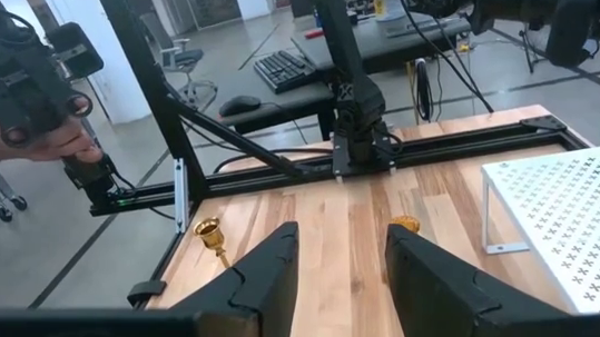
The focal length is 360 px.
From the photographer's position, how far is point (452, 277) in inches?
2.71

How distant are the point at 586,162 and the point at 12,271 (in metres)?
2.698

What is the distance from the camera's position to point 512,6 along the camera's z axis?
33.3 centimetres

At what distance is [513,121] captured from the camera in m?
0.747

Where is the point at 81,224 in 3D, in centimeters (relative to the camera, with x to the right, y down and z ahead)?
(-144.7, 37.0, 240.3)

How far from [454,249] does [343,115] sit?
1.043ft

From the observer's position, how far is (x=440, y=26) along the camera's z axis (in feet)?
3.301

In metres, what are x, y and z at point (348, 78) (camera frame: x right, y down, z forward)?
(0.088, -0.162, 0.650)

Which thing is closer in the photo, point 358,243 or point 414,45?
point 358,243

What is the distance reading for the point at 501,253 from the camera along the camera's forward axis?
0.476m

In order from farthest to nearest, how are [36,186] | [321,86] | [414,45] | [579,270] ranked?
[36,186] → [321,86] → [414,45] → [579,270]

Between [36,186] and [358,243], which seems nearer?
[358,243]

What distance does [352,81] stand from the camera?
2.124 ft

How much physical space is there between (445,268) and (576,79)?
135.65 inches

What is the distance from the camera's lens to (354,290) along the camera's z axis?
48.5 centimetres

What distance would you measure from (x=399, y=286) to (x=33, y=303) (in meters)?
2.304

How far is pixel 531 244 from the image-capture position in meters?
0.313

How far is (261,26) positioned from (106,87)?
91.64 inches

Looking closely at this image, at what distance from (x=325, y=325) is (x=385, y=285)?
0.097 metres

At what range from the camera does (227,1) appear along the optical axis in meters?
5.293

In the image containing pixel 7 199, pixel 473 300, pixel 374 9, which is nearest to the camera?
pixel 473 300

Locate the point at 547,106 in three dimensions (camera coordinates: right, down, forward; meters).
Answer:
(1.738, -0.438, 2.483)

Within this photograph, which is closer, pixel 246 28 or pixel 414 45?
pixel 414 45
